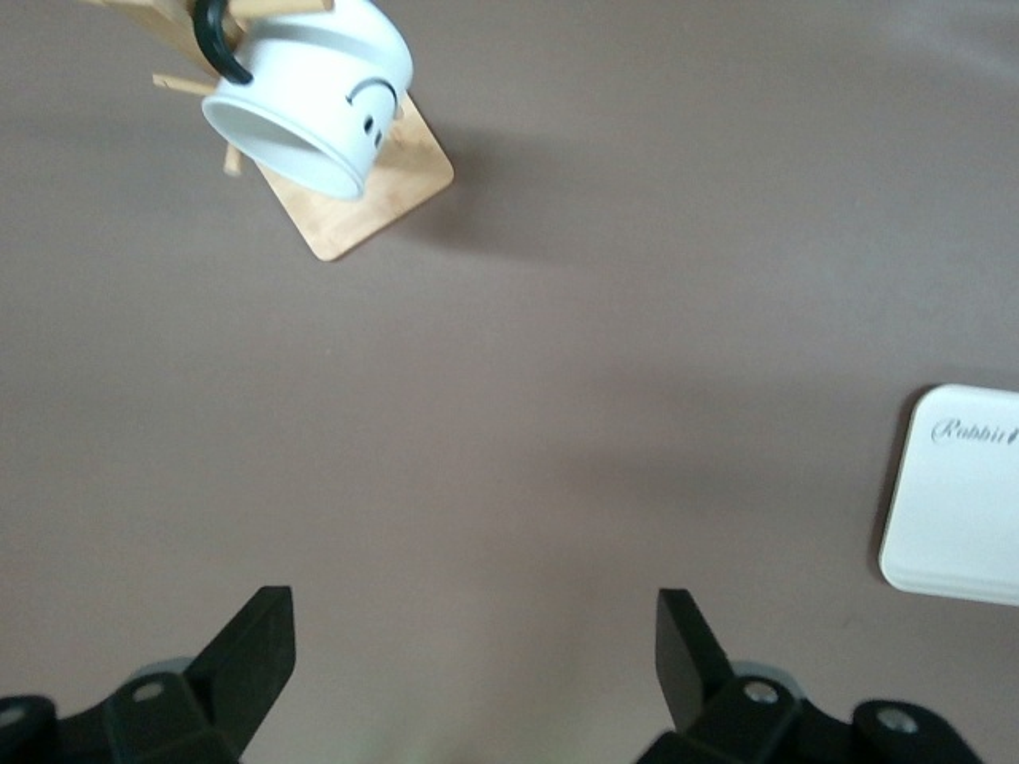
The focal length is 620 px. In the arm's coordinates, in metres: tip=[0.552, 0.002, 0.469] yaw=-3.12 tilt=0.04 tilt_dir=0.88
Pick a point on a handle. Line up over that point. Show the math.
Handle: at (217, 51)
Going straight down, the gripper lands at: (516, 395)
Gap right in the image: about -0.139 m
Gap up in the image: about 0.216 m
Image right, in the arm's axes = (cos(yaw), sin(yaw)) = (cos(-3.12), sin(-3.12)) = (-1.000, -0.022)
Image up, in the arm's axes = (-sin(yaw), cos(yaw)) = (0.022, -1.000)
Move = gap right * image right + gap up * image up = -0.139 * (-1.000, -0.022) + 0.216 * (0.022, -1.000) = (0.144, -0.213) m
Goal = tip + move = (0.552, 0.002) + (0.144, -0.213) = (0.696, -0.211) m
Distance to move = sqrt(0.144^2 + (-0.213)^2) = 0.257 m
Lined up before moving (within 0.02 m)? 0.257 >= 0.02, so no
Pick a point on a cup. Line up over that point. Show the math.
Cup: at (312, 86)
Going straight down, the gripper lands at: (516, 395)
Gap right in the image: about -0.096 m
Gap up in the image: about 0.202 m
Image right, in the arm's axes = (cos(yaw), sin(yaw)) = (cos(-3.12), sin(-3.12)) = (-1.000, -0.022)
Image up, in the arm's axes = (-sin(yaw), cos(yaw)) = (0.022, -1.000)
Move = gap right * image right + gap up * image up = -0.096 * (-1.000, -0.022) + 0.202 * (0.022, -1.000) = (0.100, -0.200) m
Goal = tip + move = (0.552, 0.002) + (0.100, -0.200) = (0.652, -0.198) m
Distance to move = sqrt(0.100^2 + (-0.200)^2) = 0.224 m
Lined up before moving (within 0.02 m)? 0.224 >= 0.02, so no
